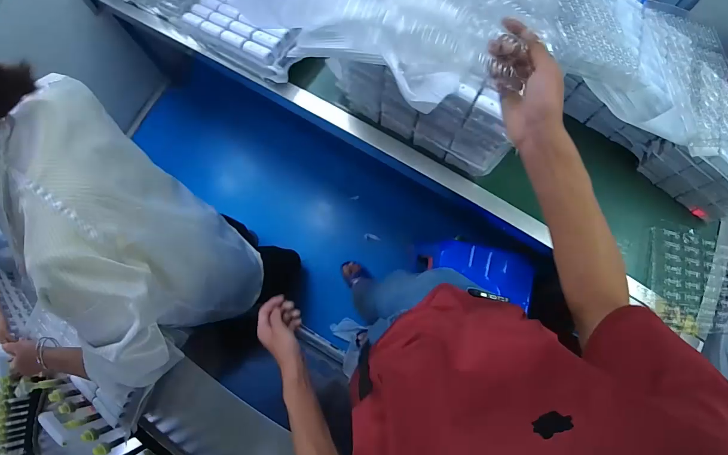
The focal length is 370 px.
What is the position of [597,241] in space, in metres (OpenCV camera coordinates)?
(0.245, 0.021, 0.332)

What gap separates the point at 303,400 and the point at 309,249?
3.256 ft

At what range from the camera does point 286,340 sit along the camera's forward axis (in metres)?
0.576

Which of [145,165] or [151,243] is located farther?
[145,165]

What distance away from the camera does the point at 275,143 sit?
1.466 metres

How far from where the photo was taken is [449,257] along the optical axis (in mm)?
922

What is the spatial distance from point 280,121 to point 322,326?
0.856 metres

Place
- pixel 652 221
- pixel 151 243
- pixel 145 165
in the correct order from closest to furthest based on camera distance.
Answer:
pixel 151 243, pixel 145 165, pixel 652 221

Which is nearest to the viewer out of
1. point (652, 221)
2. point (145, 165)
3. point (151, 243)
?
point (151, 243)

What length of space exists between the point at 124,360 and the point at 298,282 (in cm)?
104.7

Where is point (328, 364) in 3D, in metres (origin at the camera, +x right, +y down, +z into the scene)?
(-0.151, 0.555, 1.413)

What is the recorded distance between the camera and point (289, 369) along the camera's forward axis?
55.3 centimetres

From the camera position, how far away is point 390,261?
150.8 centimetres

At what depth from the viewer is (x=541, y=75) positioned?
1.051ft

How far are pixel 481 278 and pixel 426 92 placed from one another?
0.549m

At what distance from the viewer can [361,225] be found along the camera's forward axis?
1532 millimetres

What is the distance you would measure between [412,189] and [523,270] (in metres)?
0.702

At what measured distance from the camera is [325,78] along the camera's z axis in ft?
2.667

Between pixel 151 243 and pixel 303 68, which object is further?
pixel 303 68

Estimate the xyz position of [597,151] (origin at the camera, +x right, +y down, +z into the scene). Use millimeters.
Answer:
(627, -191, 827)

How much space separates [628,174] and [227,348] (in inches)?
47.62

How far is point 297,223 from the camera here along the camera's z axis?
1515mm

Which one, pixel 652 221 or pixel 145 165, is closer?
pixel 145 165
